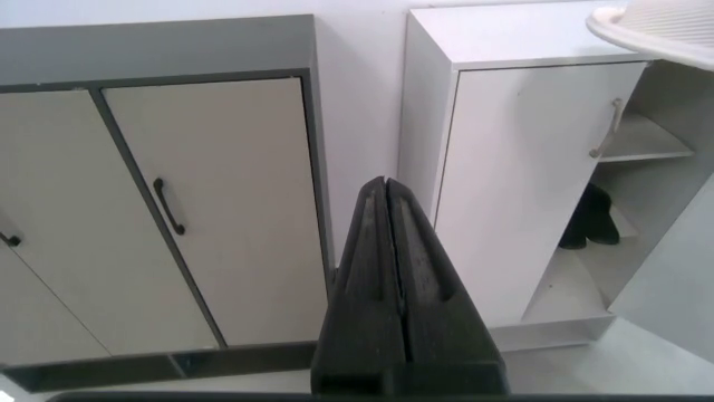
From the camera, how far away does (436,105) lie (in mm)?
545

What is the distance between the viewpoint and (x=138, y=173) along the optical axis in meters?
0.533

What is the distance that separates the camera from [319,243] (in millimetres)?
663

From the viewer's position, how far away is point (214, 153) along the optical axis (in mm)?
523

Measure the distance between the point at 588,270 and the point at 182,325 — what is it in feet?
3.451

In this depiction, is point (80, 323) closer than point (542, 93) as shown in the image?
No

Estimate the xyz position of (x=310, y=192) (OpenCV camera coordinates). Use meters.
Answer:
(-0.075, -0.022, 0.585)

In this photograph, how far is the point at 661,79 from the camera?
2.436 ft

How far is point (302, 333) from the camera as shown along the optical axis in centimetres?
85.2

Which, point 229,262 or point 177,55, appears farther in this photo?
point 229,262

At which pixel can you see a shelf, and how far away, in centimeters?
[646, 141], 70.9 centimeters

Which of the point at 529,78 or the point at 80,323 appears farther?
the point at 80,323

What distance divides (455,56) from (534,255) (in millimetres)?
455

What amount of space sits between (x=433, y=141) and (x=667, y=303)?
69.6cm

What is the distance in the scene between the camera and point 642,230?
2.634ft

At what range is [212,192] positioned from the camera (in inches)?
22.34

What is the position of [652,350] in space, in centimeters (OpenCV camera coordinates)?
(82.6, 40.3, 100.2)

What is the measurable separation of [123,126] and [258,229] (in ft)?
0.825
